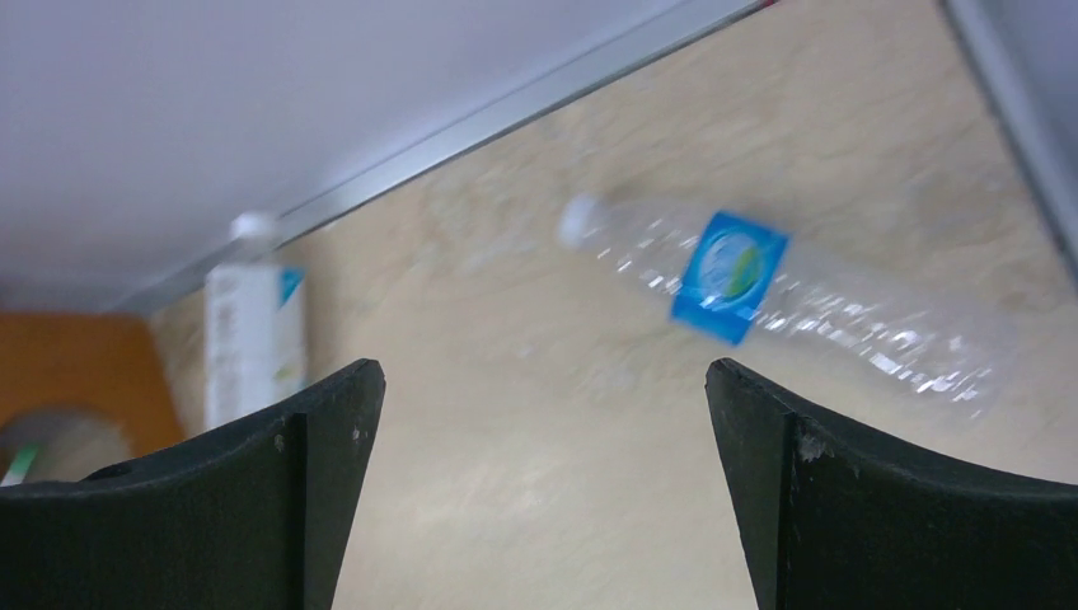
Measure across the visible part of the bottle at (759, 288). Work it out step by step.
True size ≈ 23.9 cm
Opposite edges: (563, 217), (999, 375)
Apparent size = √((999 - 563)² + (375 - 217)²) = 464 px
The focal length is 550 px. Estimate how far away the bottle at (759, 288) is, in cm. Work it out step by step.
Distance from the camera = focal length · true size / apparent size = 550 · 23.9 / 464 = 28.3 cm
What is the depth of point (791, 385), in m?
0.306
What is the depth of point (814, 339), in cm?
30.2
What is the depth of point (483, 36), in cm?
31.4
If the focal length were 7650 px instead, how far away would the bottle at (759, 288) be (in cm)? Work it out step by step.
Distance from the camera = focal length · true size / apparent size = 7650 · 23.9 / 464 = 394.0 cm
